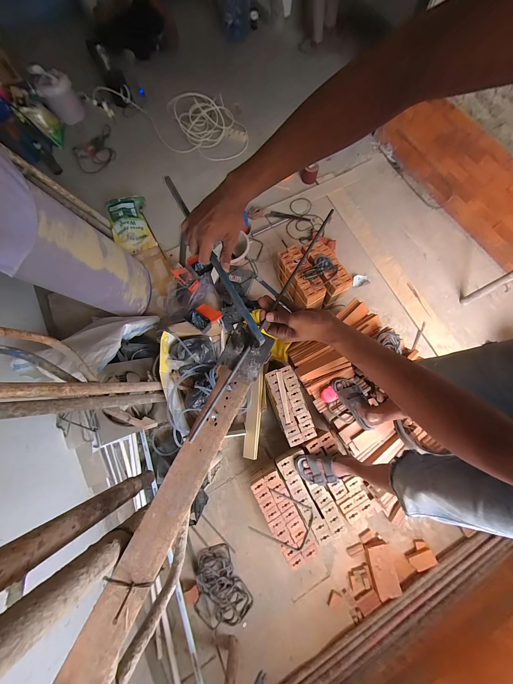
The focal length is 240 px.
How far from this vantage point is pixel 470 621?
102.2 cm

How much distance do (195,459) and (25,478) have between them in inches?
39.37

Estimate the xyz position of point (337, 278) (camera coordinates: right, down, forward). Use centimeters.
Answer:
(43.6, -34.1, 130.2)

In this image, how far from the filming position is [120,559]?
35.0cm

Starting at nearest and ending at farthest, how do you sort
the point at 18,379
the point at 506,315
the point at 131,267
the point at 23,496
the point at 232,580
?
the point at 23,496, the point at 18,379, the point at 232,580, the point at 131,267, the point at 506,315

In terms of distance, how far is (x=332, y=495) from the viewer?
3.326ft

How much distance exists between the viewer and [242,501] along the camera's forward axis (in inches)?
47.17

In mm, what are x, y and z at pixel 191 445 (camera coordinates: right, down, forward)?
(-110, 175, 405)

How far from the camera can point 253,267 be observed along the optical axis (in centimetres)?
151.2

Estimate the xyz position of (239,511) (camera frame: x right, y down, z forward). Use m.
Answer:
(-0.085, 0.837, 1.189)

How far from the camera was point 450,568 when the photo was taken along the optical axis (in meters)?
1.095

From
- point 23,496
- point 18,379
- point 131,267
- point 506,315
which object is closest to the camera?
point 23,496

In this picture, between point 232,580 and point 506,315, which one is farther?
point 506,315

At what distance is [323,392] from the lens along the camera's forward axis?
44.67 inches

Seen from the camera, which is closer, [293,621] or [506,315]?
[293,621]

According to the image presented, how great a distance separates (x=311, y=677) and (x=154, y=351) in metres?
1.586

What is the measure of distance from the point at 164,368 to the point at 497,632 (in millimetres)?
1780

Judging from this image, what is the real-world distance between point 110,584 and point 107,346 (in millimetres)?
937

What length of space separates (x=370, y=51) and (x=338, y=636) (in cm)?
179.0

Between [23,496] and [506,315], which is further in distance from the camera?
[506,315]

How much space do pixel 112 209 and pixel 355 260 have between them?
160.2 centimetres

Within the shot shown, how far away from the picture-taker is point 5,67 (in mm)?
1571

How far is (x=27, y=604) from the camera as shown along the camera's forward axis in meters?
0.234
